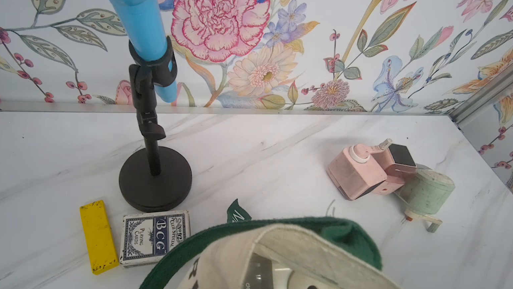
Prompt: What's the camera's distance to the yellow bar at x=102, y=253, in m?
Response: 0.290 m

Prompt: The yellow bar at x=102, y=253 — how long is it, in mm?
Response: 91 mm

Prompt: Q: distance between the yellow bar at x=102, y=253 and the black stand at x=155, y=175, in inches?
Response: 4.8 in

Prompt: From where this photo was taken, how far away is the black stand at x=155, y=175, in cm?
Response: 34.9 cm

